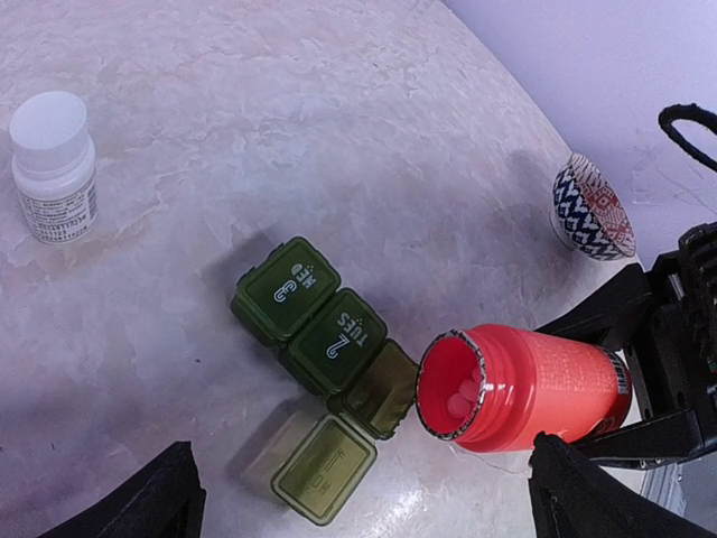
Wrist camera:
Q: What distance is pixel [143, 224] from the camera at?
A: The depth is 15.9 centimeters.
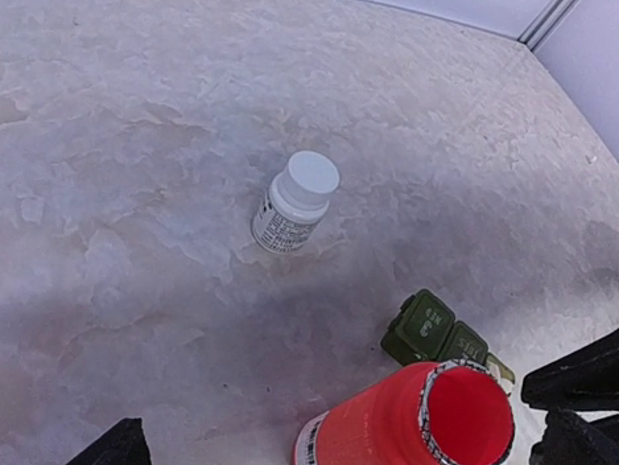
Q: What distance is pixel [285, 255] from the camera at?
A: The depth is 27.7 centimeters.
